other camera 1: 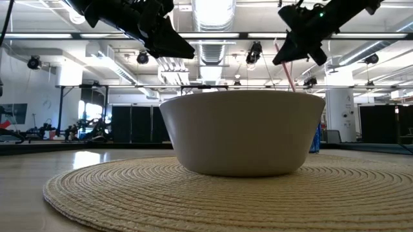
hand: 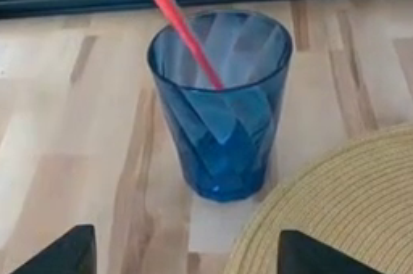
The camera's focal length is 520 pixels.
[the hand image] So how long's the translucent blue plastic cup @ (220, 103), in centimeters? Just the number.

12.9

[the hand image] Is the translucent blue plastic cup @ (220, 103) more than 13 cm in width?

No

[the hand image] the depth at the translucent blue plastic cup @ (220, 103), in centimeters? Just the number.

30.9

